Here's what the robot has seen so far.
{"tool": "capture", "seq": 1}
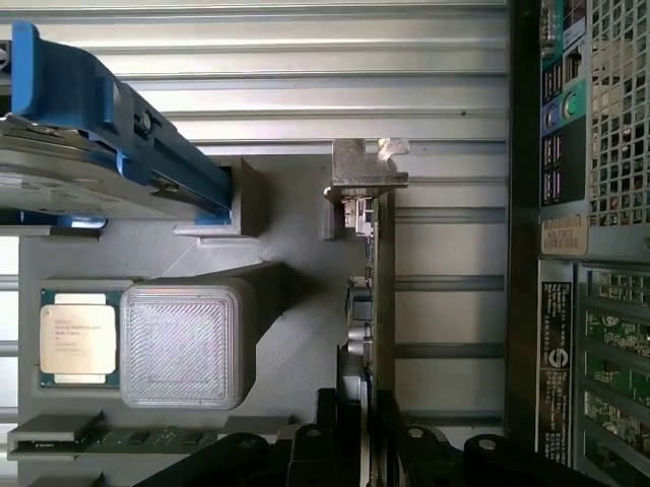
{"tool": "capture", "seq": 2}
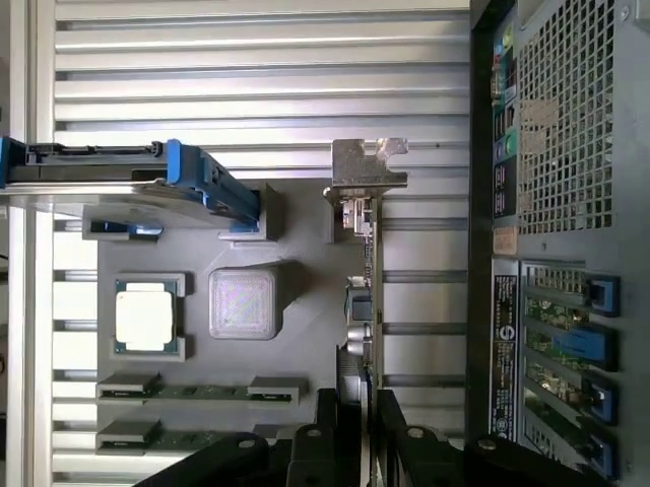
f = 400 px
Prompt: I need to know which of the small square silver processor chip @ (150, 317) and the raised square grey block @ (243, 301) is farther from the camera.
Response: The small square silver processor chip.

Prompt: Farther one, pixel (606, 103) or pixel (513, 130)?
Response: I'd go with pixel (513, 130).

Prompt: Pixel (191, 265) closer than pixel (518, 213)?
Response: no

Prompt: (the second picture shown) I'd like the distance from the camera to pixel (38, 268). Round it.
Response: It's 12 inches away.

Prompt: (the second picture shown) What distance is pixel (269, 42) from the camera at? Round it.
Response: It's about 12 inches away.

